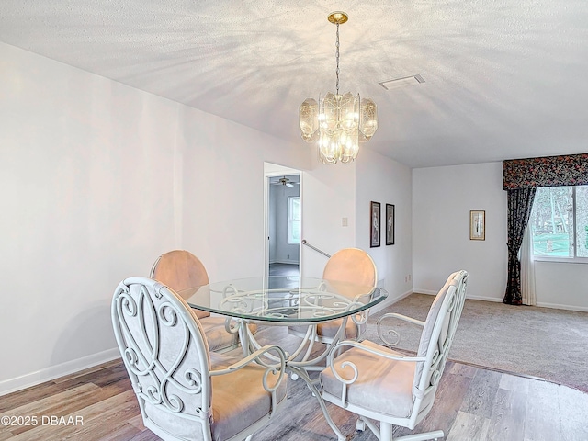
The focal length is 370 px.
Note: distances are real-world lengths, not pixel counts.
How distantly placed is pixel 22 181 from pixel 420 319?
4496 mm

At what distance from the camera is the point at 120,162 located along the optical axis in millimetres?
2959

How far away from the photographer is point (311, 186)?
5.33m

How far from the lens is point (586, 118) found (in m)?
3.62

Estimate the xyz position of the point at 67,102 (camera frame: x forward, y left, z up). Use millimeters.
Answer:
(2648, 1639, 854)

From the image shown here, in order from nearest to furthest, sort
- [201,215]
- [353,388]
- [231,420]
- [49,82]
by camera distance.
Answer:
[231,420], [353,388], [49,82], [201,215]

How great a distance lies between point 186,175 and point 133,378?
2.28 meters

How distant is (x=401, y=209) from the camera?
641 cm

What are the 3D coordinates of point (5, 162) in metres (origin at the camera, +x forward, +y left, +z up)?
(2.34, 1.85, 0.37)

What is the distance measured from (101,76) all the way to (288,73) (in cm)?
145

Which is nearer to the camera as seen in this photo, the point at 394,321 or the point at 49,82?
the point at 49,82

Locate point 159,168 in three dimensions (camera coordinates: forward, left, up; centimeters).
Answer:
(323, 119, 46)

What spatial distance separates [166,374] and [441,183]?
20.4 feet

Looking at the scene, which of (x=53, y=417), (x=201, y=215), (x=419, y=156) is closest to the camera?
(x=53, y=417)

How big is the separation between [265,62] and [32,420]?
259cm

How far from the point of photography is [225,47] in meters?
2.28

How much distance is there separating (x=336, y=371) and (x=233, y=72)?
2.11 metres

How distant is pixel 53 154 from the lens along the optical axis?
2.58 metres

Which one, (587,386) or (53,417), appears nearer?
(53,417)

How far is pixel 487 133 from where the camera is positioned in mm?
4301

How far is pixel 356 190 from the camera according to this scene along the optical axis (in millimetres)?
4922

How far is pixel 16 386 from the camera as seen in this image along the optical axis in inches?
94.7
